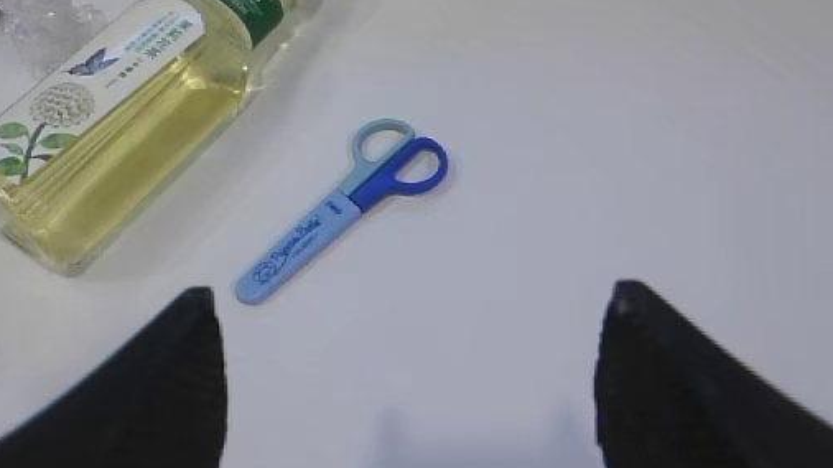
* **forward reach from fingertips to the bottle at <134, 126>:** 243mm
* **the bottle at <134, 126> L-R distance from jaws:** left 120mm
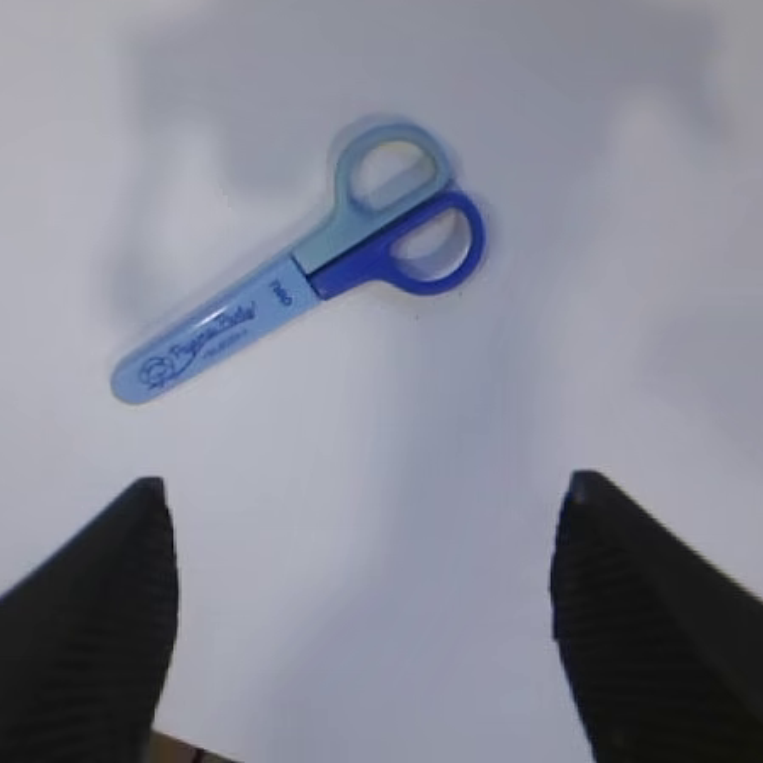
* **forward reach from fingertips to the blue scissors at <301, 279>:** 129mm
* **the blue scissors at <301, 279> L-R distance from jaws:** left 16mm
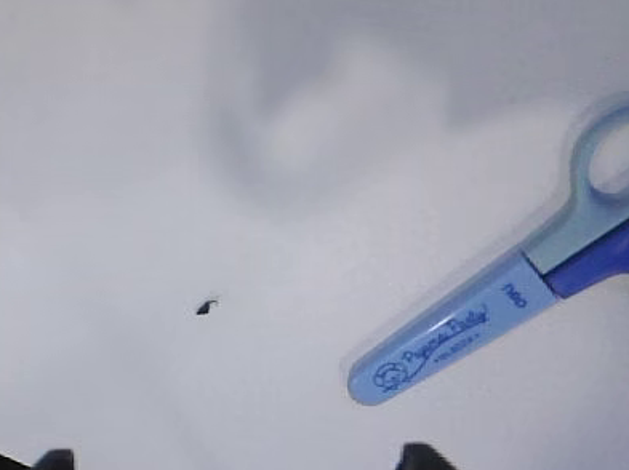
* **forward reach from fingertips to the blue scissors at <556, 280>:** 103mm
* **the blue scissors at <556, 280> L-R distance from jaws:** right 94mm
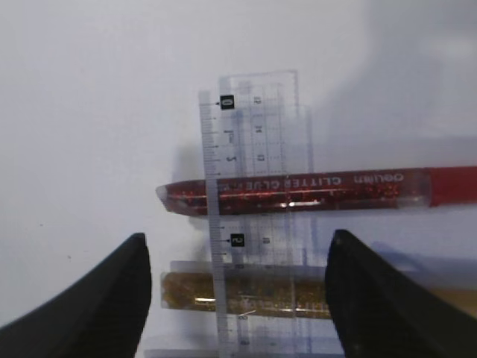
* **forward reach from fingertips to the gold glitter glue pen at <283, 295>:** 6mm
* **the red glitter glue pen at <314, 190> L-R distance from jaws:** right 28mm
